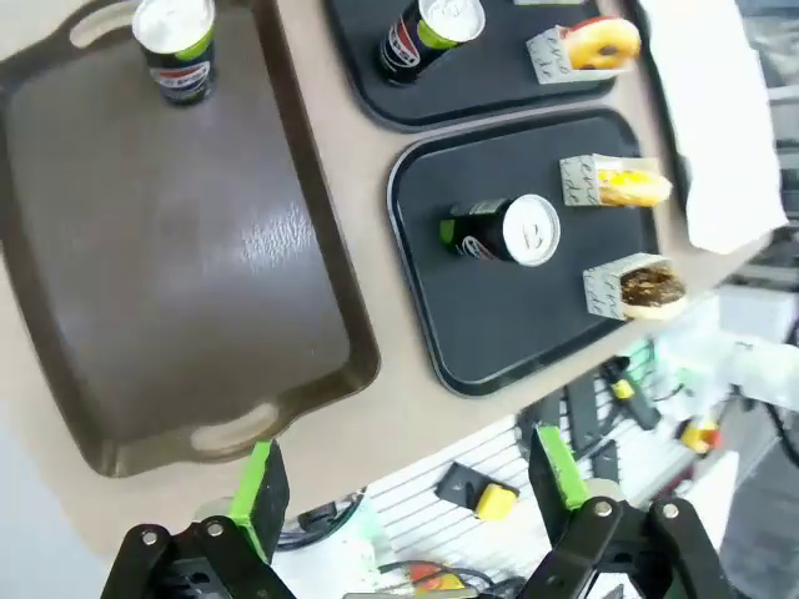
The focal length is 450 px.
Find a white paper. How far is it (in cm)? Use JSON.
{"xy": [712, 74], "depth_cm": 46.1}
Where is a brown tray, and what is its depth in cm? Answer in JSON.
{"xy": [179, 262], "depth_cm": 33.7}
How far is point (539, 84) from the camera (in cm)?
42.5
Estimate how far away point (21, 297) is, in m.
0.274
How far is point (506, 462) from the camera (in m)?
0.696
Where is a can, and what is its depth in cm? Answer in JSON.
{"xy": [517, 230], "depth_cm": 31.6}
